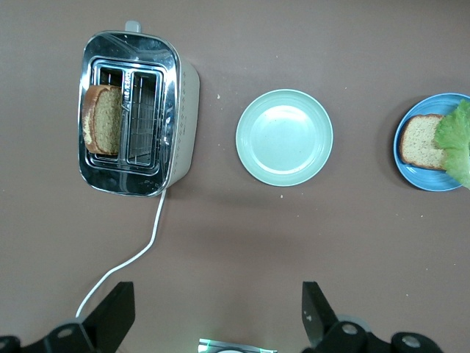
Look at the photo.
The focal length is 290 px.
### In the photo, do the fingertips sit to the right or to the left of the toaster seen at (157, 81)?
[1] left [2] right
2

### The bread slice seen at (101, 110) right or left of gripper?
[1] right [2] left
2

